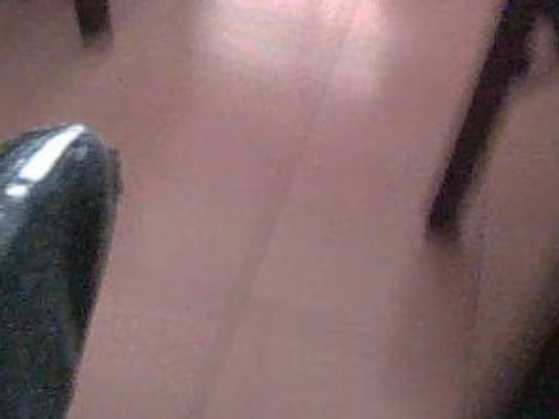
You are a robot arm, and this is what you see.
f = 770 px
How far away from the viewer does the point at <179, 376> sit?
Approx. 864 millimetres
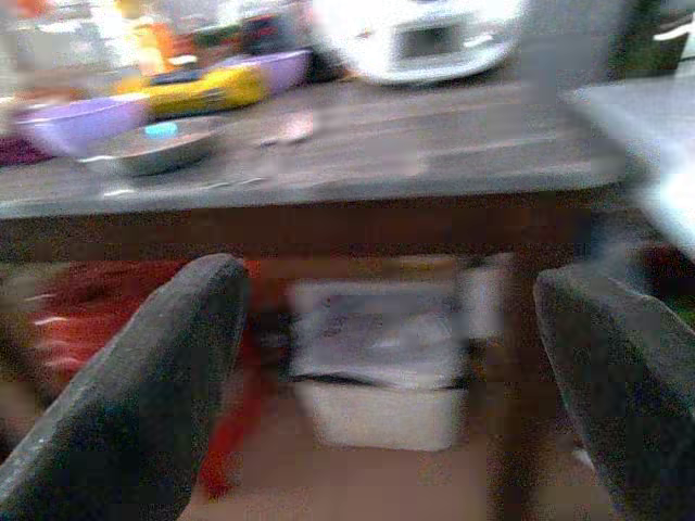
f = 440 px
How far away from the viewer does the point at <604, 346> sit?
Approx. 76 millimetres
